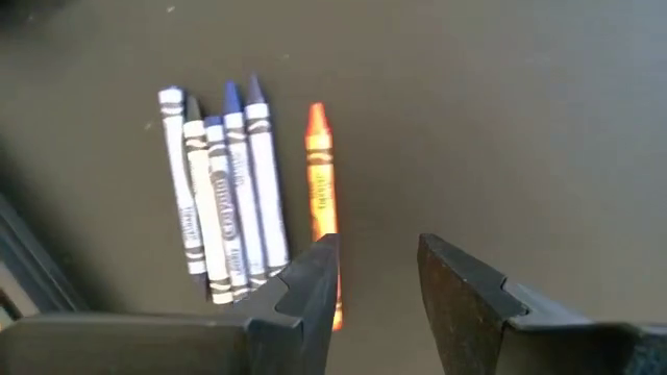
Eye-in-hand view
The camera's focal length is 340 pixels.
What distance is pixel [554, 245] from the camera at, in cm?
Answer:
12.3
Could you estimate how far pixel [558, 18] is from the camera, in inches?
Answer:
4.5
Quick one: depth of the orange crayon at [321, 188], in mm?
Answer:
125
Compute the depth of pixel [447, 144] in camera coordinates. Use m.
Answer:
0.123
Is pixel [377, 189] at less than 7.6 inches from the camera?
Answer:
Yes.
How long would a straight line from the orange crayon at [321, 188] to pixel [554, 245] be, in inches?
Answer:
3.5
